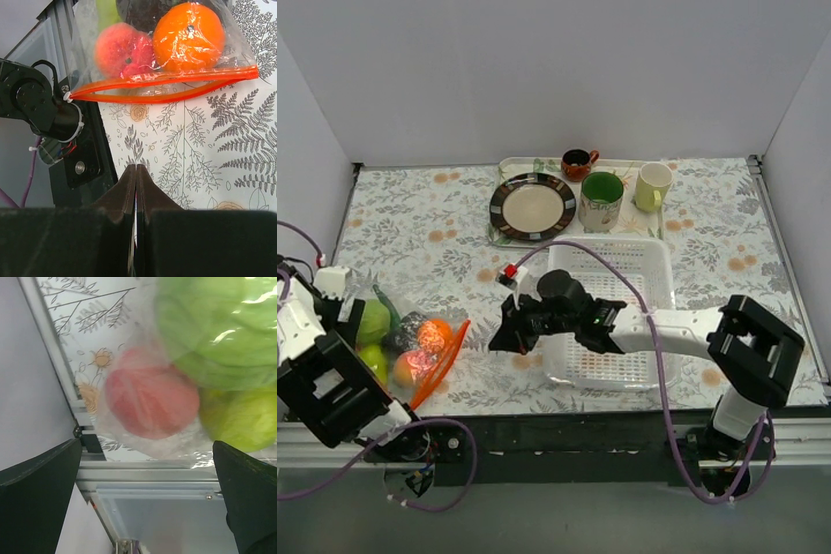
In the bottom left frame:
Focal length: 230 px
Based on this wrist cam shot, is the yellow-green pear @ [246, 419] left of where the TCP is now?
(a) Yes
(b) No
b
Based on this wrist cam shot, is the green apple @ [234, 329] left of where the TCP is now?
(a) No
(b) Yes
a
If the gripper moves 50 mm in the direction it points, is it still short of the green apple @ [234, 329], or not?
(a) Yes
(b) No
b
